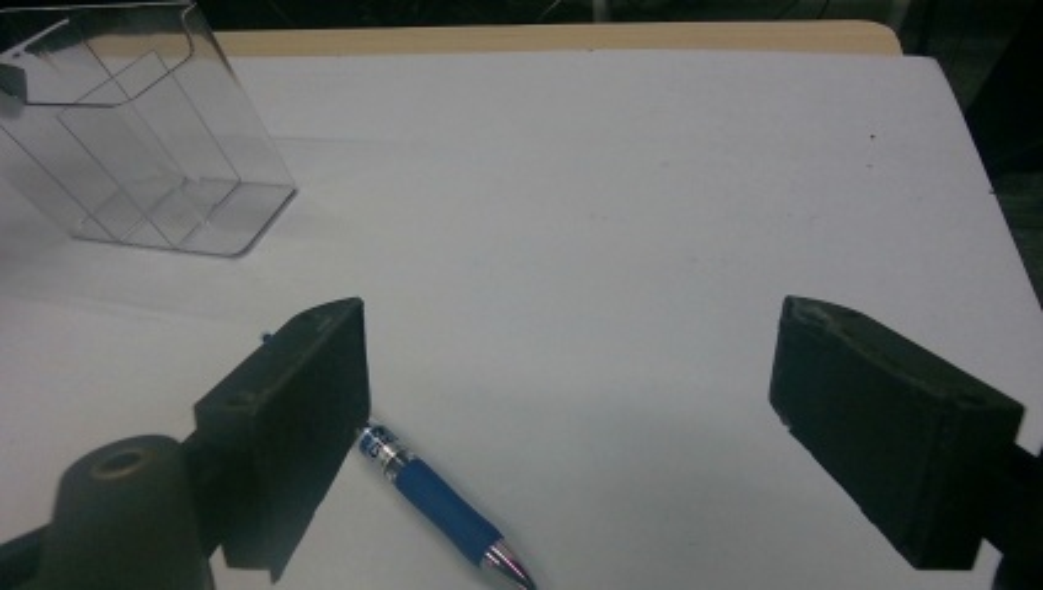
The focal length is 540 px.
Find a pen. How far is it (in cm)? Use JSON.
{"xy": [439, 505], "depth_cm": 16.1}
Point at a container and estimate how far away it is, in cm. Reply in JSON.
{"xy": [134, 136], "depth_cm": 21.8}
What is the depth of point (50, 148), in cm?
23.9
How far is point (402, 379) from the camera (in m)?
0.20
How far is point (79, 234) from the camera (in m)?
0.30
